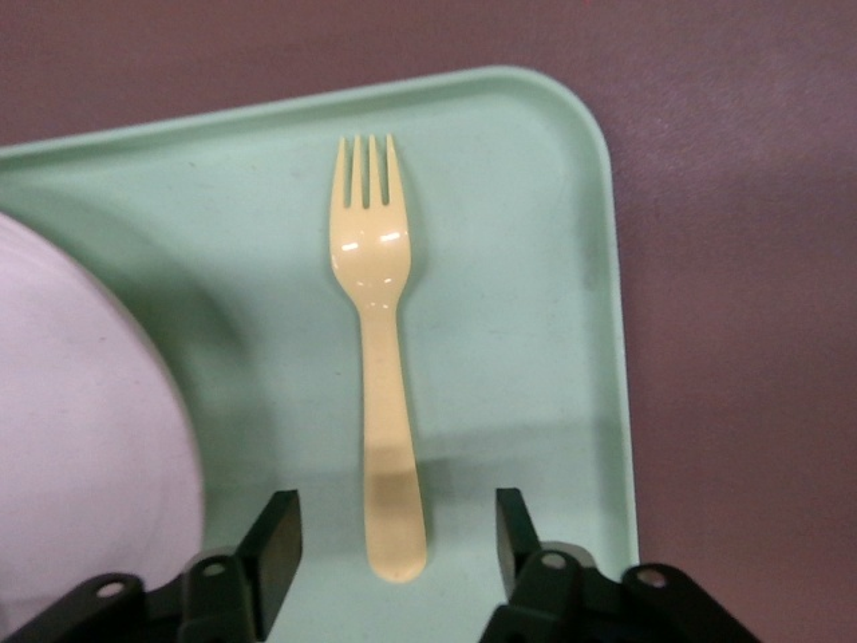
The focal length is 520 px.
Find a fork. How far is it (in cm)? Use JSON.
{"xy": [379, 362], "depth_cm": 17.6}
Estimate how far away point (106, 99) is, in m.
0.17
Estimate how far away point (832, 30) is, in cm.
16.0
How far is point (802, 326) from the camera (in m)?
0.18
